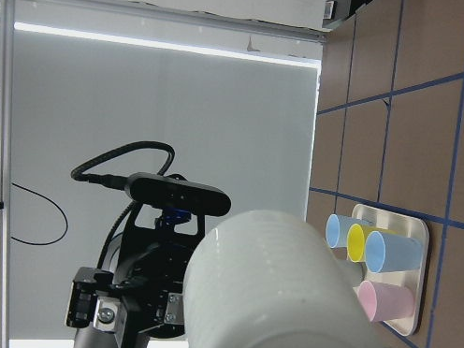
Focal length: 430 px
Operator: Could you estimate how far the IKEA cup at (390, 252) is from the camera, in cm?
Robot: 74.4 cm
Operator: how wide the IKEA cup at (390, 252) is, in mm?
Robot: 64 mm
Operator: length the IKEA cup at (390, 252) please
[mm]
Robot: 96 mm
